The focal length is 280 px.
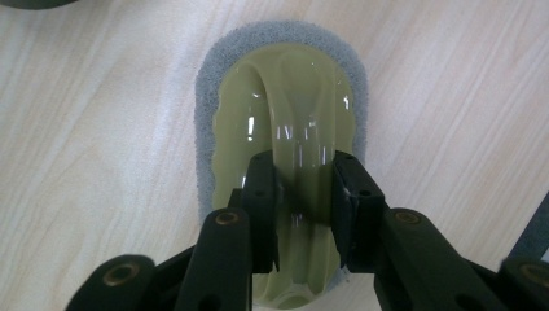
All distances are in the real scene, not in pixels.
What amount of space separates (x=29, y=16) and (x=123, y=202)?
0.093 m

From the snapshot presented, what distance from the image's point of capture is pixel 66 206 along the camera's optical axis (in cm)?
14.0

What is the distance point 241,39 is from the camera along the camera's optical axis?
0.435 feet

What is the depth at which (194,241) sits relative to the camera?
0.507ft

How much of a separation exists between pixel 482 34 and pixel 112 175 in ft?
0.710

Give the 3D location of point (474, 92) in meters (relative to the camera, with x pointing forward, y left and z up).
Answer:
(0.166, -0.119, 0.038)

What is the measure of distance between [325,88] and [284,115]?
18 mm

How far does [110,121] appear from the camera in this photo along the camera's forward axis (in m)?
0.135

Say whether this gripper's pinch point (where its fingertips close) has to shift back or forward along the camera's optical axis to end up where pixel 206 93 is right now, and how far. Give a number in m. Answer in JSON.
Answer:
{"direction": "forward", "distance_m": 0.025}

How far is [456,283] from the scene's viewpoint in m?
0.052

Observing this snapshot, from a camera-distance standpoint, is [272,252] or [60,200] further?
[60,200]

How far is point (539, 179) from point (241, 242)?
223 mm

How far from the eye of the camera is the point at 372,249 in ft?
0.257

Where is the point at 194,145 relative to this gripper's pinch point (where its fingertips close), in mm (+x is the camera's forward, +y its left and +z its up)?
(31, 51, 13)

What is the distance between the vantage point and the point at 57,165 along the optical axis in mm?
135

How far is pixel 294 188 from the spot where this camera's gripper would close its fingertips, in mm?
20

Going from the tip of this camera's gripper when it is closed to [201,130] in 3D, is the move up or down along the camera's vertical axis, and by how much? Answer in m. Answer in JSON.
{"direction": "up", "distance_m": 0.020}

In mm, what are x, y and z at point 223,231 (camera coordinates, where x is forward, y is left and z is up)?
(66, 12, -18)

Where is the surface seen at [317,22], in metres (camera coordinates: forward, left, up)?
(0.140, -0.022, 0.067)

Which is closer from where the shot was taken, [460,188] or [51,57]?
[51,57]

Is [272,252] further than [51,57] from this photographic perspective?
No

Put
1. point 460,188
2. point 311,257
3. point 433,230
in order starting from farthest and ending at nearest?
point 460,188 > point 311,257 > point 433,230

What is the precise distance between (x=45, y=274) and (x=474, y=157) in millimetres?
253

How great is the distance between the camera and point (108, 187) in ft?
0.464

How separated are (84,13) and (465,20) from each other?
0.640 feet

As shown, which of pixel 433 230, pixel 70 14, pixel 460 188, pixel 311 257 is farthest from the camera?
pixel 460 188

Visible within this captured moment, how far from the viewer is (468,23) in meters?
0.157
